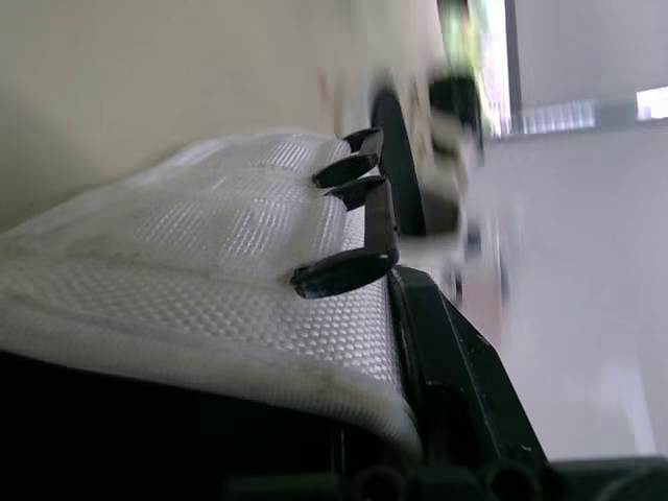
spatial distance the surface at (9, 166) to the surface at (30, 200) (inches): 0.3
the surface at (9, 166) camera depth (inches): 3.3
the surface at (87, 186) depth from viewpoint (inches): 4.0
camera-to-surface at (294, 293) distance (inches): 2.6
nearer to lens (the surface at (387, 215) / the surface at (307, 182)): surface at (387, 215)
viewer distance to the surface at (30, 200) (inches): 3.5
